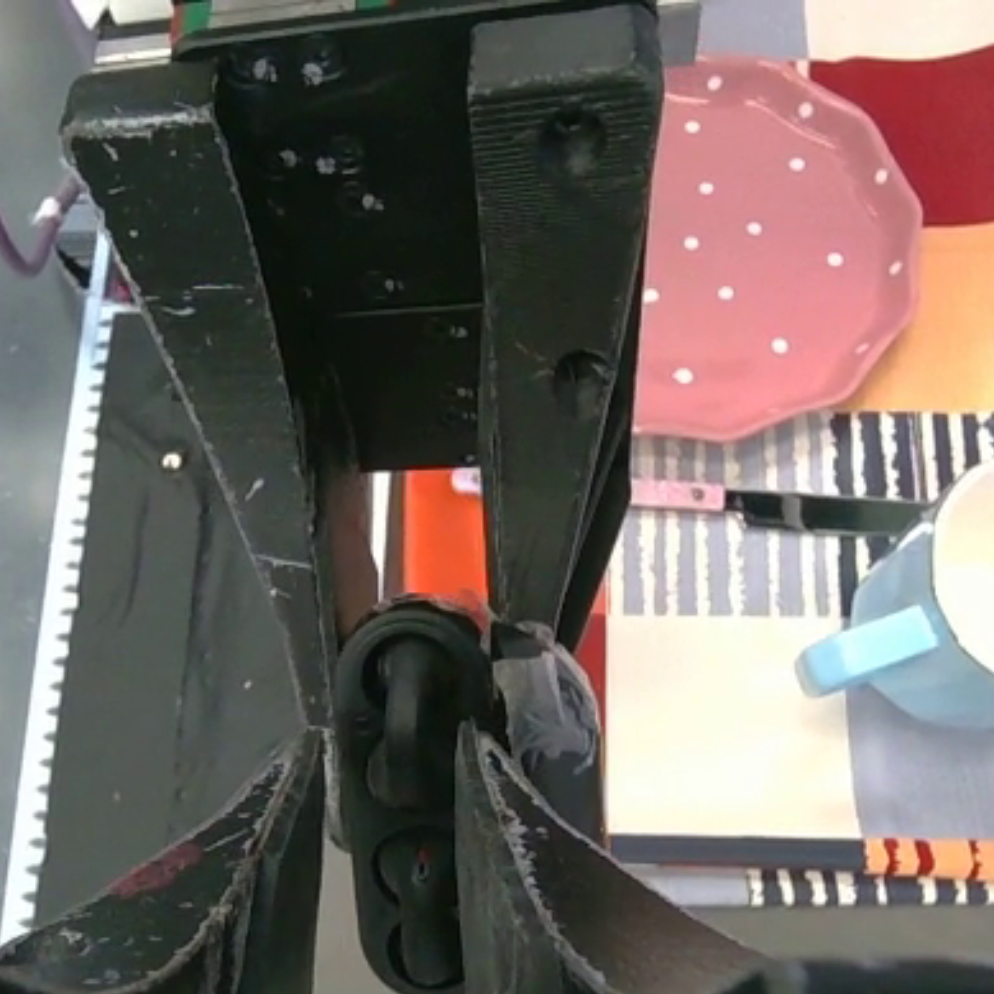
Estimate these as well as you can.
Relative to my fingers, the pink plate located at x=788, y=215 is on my right.
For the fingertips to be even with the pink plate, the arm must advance 14 inches.
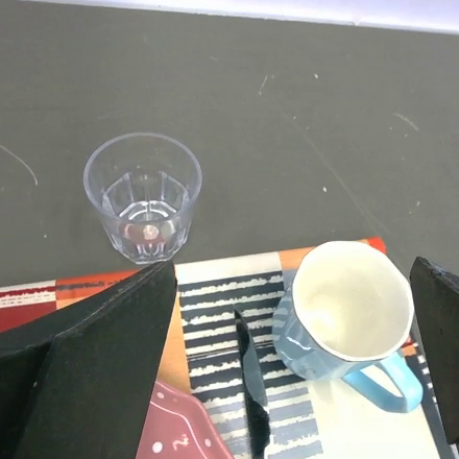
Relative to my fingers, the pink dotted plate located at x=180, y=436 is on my left.
